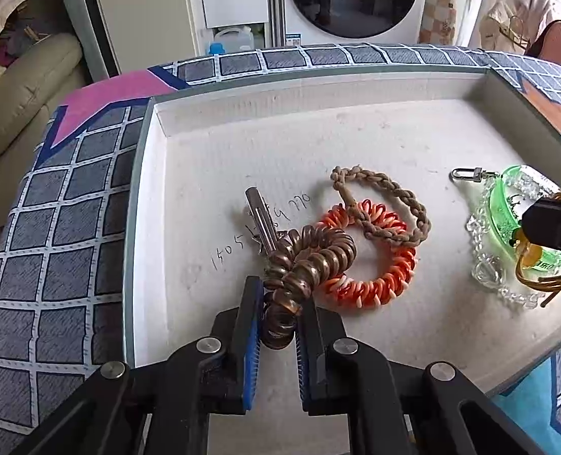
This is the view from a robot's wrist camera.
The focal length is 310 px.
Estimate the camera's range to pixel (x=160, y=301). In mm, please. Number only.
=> 140
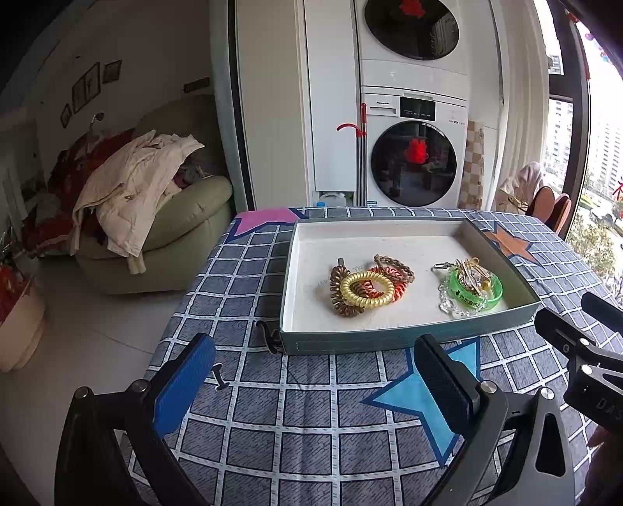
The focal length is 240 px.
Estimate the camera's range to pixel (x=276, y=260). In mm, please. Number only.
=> 340
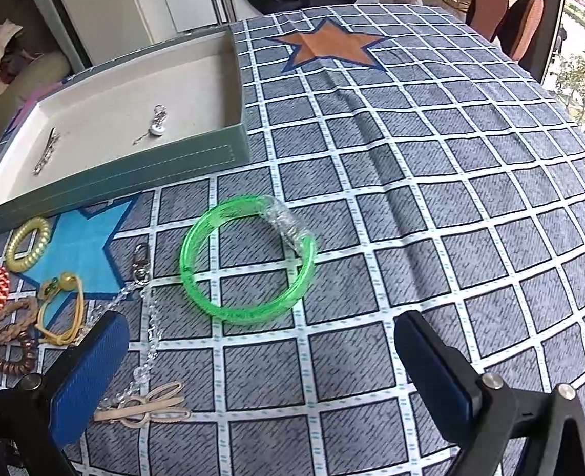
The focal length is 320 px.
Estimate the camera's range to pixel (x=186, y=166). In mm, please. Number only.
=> 206
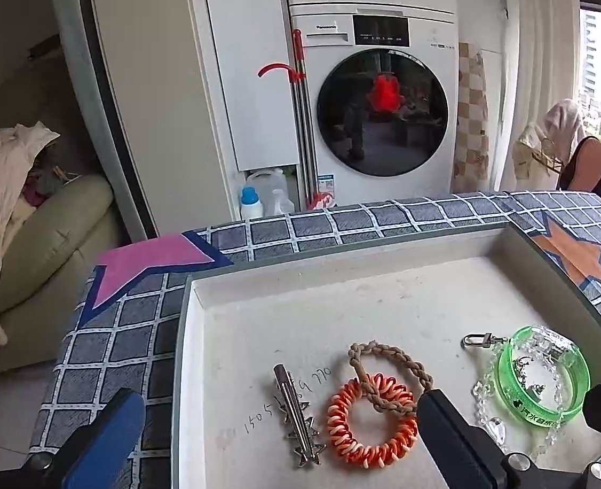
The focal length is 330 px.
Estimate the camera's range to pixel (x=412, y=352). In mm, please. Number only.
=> 202
